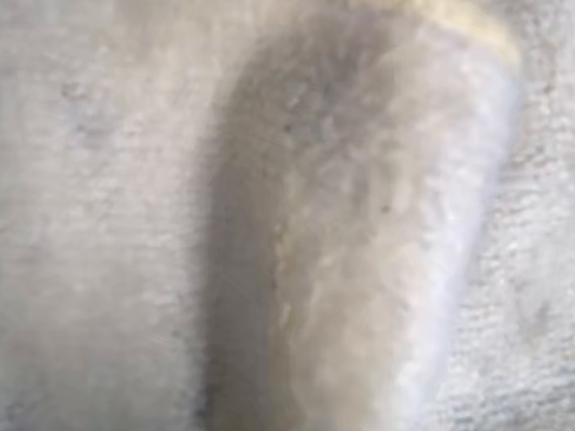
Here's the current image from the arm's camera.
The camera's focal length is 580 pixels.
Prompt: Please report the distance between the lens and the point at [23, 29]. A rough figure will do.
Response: 8 cm.

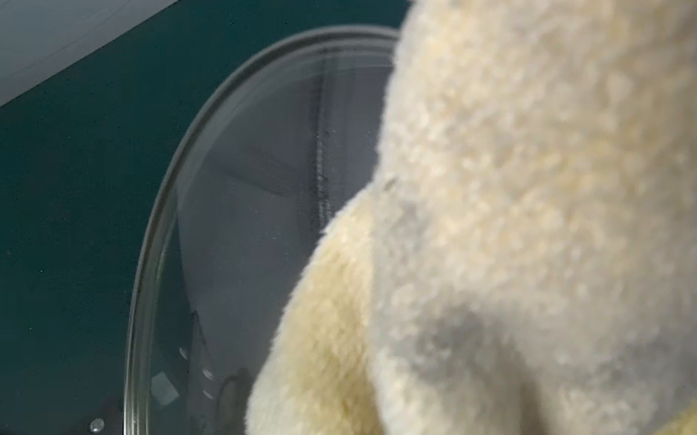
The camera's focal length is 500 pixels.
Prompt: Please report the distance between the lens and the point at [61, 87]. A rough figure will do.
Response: 68 cm.

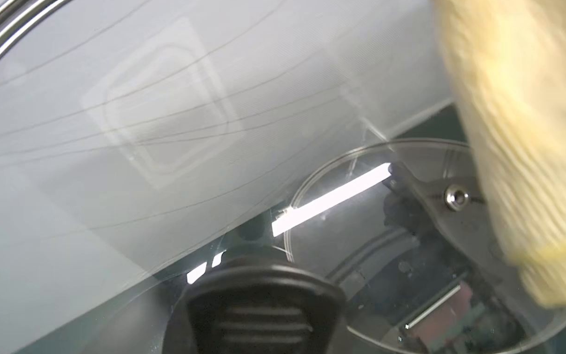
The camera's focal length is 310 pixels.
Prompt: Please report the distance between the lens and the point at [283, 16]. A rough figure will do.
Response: 47 cm.

